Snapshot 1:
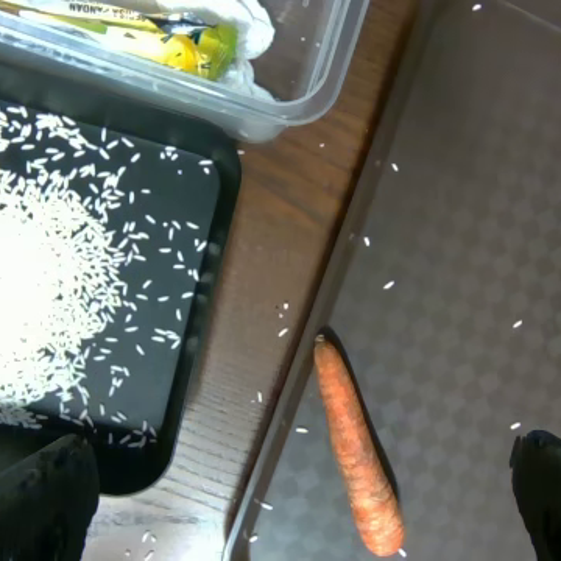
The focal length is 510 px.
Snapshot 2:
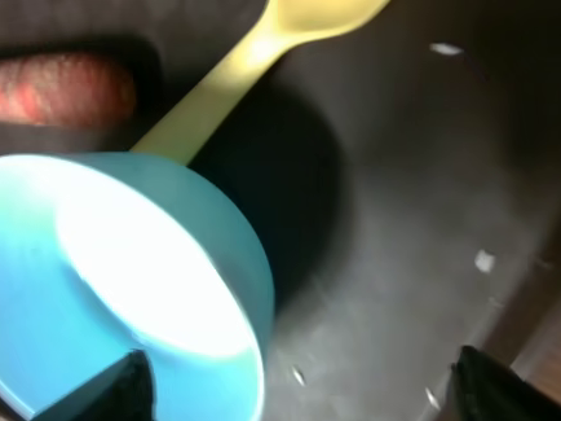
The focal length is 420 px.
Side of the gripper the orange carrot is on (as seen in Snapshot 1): right
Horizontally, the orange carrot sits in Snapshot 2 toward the left.
